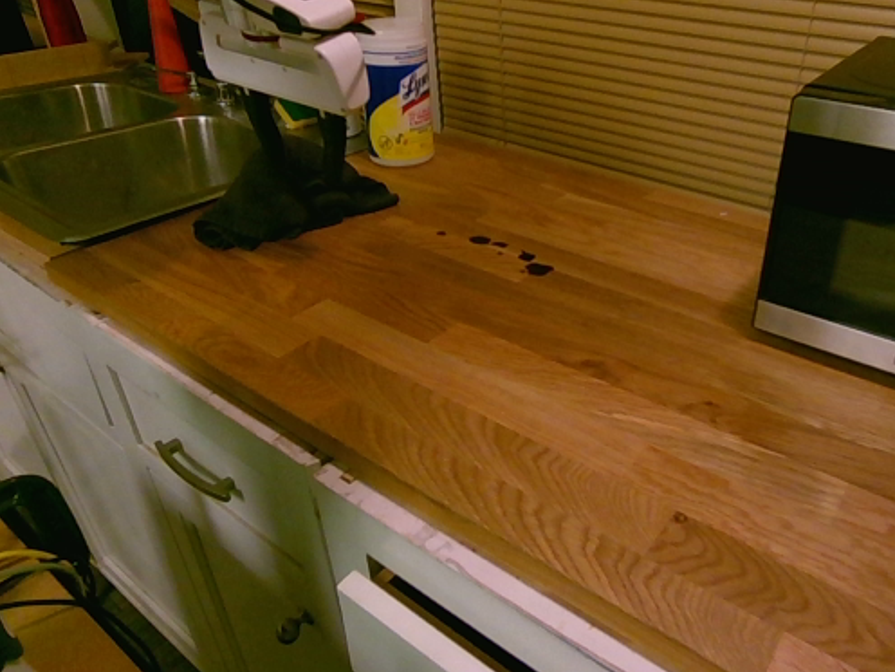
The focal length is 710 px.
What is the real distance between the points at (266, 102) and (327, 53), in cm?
15.5
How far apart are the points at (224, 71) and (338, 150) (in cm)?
14.6
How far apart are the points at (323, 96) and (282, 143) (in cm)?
14.1
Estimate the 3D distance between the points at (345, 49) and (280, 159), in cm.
20.0
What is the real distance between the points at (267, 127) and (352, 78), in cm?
16.1
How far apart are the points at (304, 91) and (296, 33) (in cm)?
7.0
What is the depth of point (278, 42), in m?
0.686
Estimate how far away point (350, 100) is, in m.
0.687
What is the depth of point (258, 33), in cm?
68.1
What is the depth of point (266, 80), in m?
0.729
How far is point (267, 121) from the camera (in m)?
0.784
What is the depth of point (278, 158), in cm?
81.3
